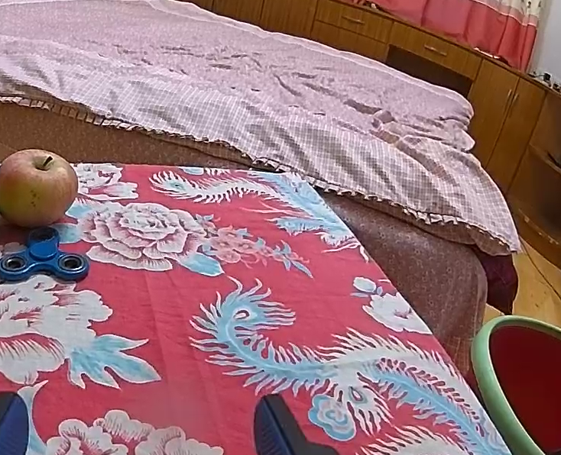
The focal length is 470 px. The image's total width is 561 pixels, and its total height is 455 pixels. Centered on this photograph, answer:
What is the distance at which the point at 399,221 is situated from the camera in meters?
0.835

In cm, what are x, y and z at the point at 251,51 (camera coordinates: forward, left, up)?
(168.4, 7.7, 65.8)

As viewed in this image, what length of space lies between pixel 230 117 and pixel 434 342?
0.670 m

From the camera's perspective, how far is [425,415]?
0.319 meters

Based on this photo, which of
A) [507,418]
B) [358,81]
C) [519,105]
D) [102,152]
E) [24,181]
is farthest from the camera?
[519,105]

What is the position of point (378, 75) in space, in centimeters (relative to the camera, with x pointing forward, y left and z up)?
(188.6, -43.8, 63.3)

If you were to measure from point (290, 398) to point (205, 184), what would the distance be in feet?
0.960

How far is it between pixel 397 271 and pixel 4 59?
1.084 m

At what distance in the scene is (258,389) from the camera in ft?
0.969

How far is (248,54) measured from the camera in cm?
162.5

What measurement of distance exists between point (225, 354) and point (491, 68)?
2947mm

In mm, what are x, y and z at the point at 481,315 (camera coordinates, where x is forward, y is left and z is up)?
(857, -405, -156)

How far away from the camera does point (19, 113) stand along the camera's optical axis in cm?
96.5

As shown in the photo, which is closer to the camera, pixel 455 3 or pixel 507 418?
pixel 507 418

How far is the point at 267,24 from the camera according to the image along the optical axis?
305.2 cm

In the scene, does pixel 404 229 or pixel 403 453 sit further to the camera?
pixel 404 229

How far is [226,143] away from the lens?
0.883 meters

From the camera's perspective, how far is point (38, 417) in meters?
0.223

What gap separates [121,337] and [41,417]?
8.4 centimetres

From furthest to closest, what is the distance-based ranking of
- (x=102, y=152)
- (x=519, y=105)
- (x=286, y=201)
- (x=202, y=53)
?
(x=519, y=105)
(x=202, y=53)
(x=102, y=152)
(x=286, y=201)

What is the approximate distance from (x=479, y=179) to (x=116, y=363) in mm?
849

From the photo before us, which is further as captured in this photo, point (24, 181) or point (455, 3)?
point (455, 3)

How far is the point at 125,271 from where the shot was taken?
35.5 cm
